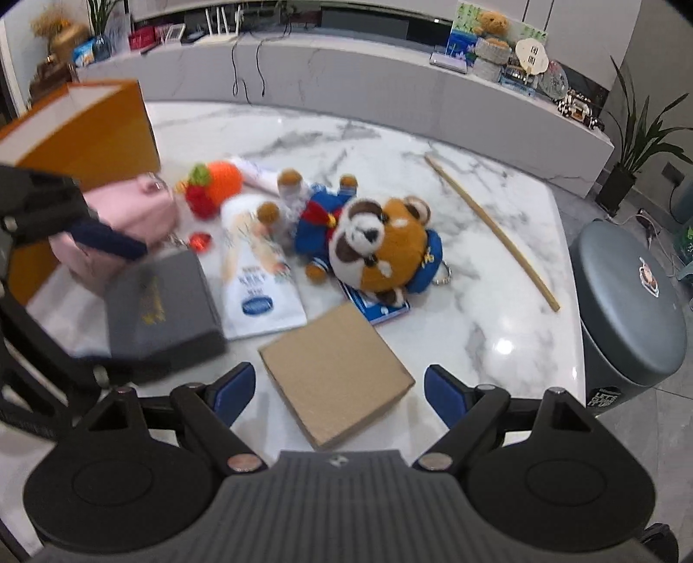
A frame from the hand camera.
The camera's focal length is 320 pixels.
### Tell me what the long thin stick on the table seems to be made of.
It seems to be made of wood or bamboo.

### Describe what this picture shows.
A black robot gripper is held open around a brown box on a white marble-patterned table, with plush toys, a packet and other boxes nearby and a grey bin and a potted plant beyond the table.

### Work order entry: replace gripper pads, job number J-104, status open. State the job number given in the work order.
J-104

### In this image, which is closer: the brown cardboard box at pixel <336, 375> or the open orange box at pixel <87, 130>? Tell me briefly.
The brown cardboard box, by the look of it.

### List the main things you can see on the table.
There are plush toys, a brown box, a dark grey box, a white packet with blue print, a thin wooden stick and an orange box.

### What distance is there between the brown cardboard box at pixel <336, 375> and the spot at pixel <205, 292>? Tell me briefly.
3.8 inches or so.

